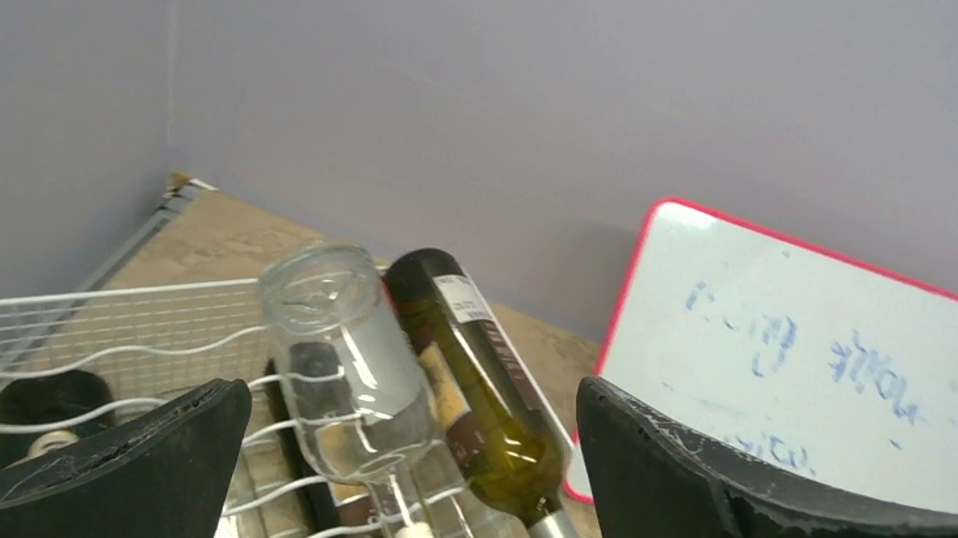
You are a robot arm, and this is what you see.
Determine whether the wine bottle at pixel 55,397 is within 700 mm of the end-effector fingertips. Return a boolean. true
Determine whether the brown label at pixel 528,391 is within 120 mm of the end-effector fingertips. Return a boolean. false
